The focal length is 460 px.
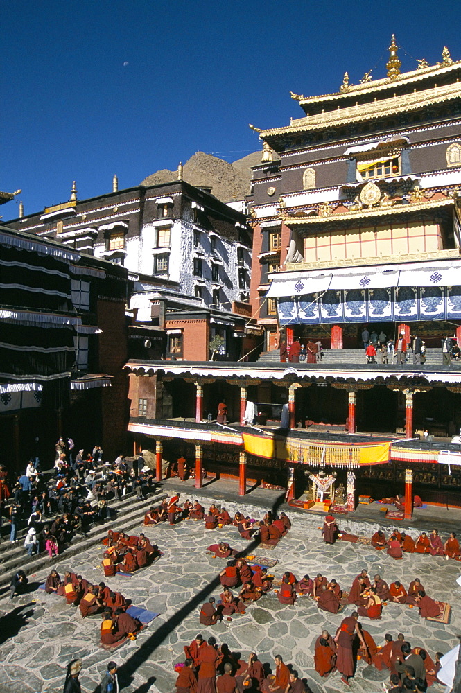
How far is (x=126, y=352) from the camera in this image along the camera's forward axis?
27.8m

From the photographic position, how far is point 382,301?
26969mm

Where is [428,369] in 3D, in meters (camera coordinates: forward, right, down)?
(19.66, 8.51, 1.00)

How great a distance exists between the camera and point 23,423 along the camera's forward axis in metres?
21.7

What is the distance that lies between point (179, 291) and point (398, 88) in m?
22.2

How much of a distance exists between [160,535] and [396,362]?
14346mm

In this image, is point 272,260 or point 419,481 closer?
point 419,481

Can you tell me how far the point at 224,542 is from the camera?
62.2 ft

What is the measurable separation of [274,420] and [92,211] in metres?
29.1

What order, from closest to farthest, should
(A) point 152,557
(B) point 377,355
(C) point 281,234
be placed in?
(A) point 152,557
(B) point 377,355
(C) point 281,234

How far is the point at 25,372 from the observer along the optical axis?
2088 centimetres

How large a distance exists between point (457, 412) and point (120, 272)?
20.2 metres

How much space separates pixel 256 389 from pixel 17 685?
19193 millimetres

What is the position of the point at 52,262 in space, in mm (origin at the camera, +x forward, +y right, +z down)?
(23016, -8981, -4211)

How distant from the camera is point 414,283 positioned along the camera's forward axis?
25516mm

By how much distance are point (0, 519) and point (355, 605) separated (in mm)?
12724

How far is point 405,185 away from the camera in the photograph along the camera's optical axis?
30359mm

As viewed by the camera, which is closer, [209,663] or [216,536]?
[209,663]

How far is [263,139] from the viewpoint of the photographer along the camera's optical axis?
3597cm

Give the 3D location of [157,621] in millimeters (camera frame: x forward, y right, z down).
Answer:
(13562, -2183, 8186)

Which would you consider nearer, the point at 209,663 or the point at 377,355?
the point at 209,663

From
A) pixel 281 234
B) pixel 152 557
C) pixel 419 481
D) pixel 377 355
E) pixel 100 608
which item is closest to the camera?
pixel 100 608

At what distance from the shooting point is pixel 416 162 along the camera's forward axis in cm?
3067
